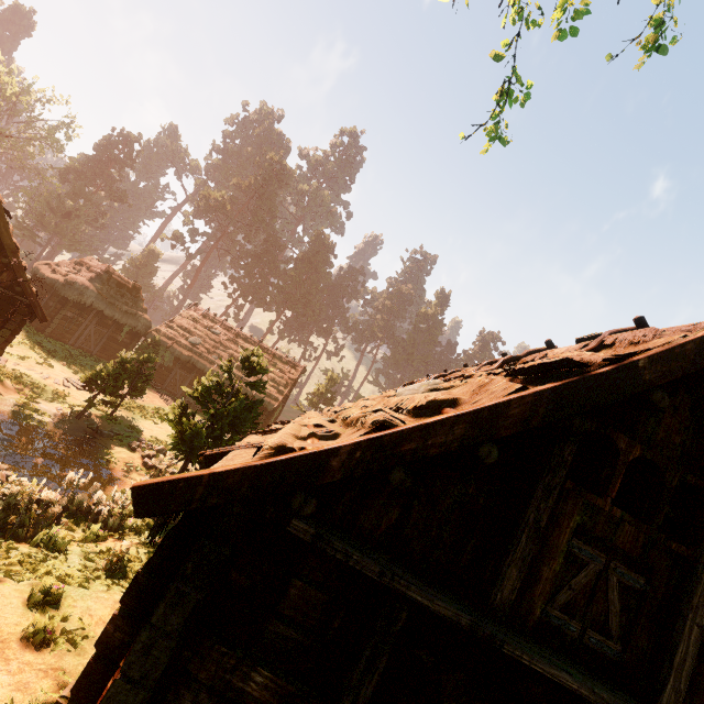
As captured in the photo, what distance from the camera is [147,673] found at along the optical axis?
2.74 m

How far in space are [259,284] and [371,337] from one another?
23846 millimetres

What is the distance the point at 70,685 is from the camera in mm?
3029

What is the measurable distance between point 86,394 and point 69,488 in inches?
370

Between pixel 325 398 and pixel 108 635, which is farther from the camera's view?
pixel 325 398

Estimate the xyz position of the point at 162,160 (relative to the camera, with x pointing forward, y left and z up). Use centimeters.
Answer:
(7919, 4269, 4318)

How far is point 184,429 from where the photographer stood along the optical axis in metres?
10.6

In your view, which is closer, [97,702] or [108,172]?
[97,702]

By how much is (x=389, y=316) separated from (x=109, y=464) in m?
63.9

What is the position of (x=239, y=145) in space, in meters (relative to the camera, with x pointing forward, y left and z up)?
(75.62, 24.22, 44.31)

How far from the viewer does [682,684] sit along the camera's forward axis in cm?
368

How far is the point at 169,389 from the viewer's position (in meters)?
29.4

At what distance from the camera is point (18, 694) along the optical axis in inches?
167

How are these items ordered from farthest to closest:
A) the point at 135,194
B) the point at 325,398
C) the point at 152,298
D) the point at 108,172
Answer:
1. the point at 135,194
2. the point at 152,298
3. the point at 108,172
4. the point at 325,398

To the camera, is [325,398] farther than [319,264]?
No

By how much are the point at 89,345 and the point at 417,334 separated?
5316 centimetres

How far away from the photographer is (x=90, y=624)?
5.62 meters

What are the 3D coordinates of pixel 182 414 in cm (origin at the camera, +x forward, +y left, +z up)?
(1235, 596, -218)

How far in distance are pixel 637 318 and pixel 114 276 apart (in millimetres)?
32439

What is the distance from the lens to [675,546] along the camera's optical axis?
4.00 m

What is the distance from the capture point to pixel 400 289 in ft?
236

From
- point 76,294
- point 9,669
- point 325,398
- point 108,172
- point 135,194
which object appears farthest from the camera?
point 135,194

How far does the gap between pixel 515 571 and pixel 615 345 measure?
3197 mm
